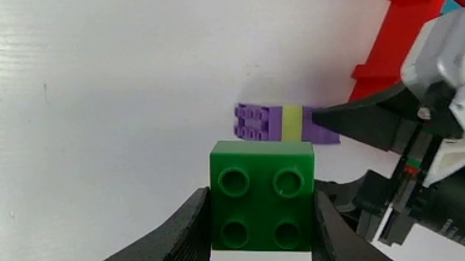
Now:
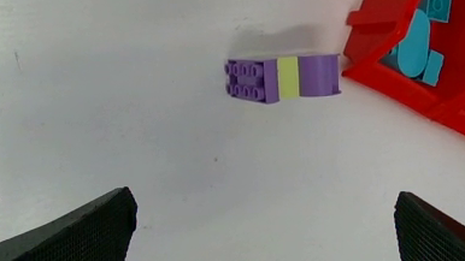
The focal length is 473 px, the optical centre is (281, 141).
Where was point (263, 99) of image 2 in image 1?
[266, 142]
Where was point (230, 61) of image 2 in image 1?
[240, 105]
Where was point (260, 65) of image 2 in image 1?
[266, 110]
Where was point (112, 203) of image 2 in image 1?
on the gripper
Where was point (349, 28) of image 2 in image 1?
[354, 81]
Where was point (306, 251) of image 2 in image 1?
out of view
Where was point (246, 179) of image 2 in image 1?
hidden
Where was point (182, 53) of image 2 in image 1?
[195, 94]
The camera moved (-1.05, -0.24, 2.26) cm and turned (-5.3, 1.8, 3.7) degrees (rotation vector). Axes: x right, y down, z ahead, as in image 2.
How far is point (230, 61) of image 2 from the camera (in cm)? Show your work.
In image 1: (240, 105)
Lens distortion: small
Without the rotation = (240, 105) rotated by (5.3, -1.8, -3.7) degrees = (221, 64)
Parallax in x = 221 - 230 = -9 px, too small to triangulate
Depth by eye ≈ 38.0 cm
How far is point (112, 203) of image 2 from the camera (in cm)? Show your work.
In image 1: it moves with the camera, so can't triangulate
Depth by eye ≈ 13.2 cm
